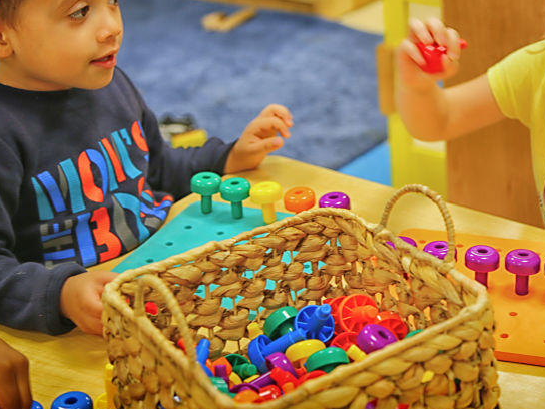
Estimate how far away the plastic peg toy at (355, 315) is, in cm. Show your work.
Edges: (332, 312), (378, 312)
Real size ≈ 4.1 cm
Size in pixels = 378 - 332 = 46 px
Focal length ≈ 940 px
Distance = focal length * real size / size in pixels = 940 * 4.1 / 46 = 83.8 cm
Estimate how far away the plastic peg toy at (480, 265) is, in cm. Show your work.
Edges: (493, 247), (474, 278)
Real size ≈ 3.5 cm
Size in pixels = sqrt((493 - 474)^2 + (278 - 247)^2) = 36 px
Distance = focal length * real size / size in pixels = 940 * 3.5 / 36 = 91.4 cm
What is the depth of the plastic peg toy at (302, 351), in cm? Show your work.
Edges: (289, 361), (319, 340)
Real size ≈ 3.0 cm
Size in pixels = sqrt((319 - 289)^2 + (361 - 340)^2) = 37 px
Distance = focal length * real size / size in pixels = 940 * 3.0 / 37 = 76.2 cm
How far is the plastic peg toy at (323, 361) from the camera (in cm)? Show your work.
Edges: (305, 369), (345, 350)
Real size ≈ 3.5 cm
Size in pixels = sqrt((345 - 305)^2 + (369 - 350)^2) = 44 px
Distance = focal length * real size / size in pixels = 940 * 3.5 / 44 = 74.8 cm
